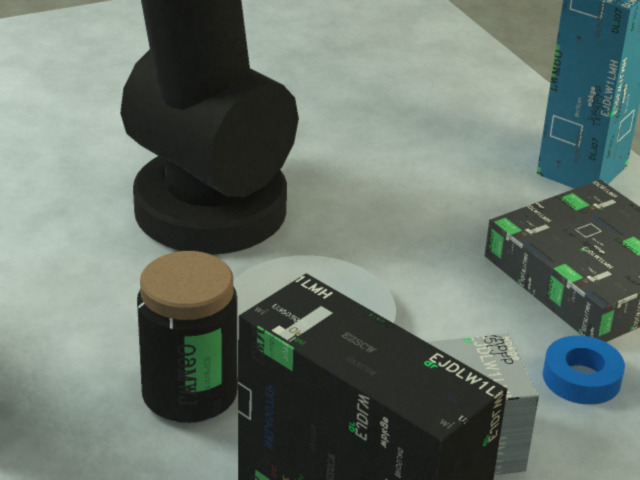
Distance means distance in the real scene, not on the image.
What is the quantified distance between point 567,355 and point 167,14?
42.9 cm

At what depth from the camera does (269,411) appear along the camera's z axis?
0.85m

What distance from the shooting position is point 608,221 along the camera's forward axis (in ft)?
4.03

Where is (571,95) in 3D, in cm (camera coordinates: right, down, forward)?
(23.9, -13.8, 129.9)

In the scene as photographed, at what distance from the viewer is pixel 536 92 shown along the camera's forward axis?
1.50 metres

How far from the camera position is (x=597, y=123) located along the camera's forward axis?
129.6 centimetres

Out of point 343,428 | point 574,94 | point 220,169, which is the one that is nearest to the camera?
point 343,428

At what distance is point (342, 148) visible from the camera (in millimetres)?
1394

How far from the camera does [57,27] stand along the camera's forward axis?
159.1 centimetres

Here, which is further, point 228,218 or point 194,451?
point 228,218

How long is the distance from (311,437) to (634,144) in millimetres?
1949

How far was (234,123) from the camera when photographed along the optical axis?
1.17 m

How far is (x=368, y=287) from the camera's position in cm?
118.1

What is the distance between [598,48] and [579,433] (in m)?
0.39

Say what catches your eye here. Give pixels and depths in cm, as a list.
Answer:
- jar [188,336]: 99.7 cm

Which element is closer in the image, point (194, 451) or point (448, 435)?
point (448, 435)

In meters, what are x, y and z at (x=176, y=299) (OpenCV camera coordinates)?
(-0.104, 0.043, 0.990)

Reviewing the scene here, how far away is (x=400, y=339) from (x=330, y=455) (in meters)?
0.08
